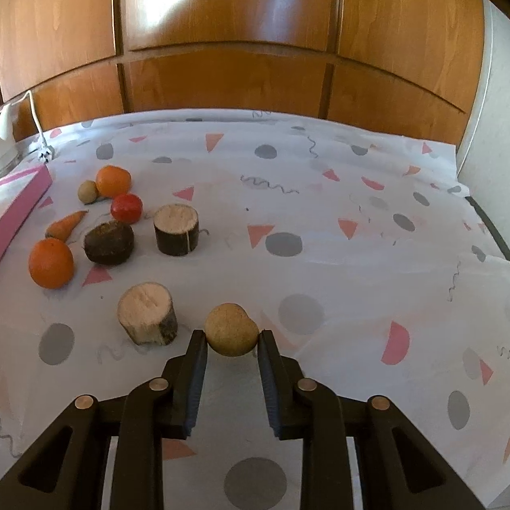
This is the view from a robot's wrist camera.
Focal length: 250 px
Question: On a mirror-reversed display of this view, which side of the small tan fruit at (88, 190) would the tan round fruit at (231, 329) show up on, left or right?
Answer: left

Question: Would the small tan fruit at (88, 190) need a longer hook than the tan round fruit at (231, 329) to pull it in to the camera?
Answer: yes

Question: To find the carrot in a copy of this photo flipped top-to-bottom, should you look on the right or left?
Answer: left

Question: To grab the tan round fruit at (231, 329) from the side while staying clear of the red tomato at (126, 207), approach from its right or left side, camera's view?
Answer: right

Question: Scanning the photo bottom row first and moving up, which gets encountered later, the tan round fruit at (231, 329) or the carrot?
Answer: the carrot

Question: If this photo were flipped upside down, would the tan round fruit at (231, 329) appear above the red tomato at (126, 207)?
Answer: yes

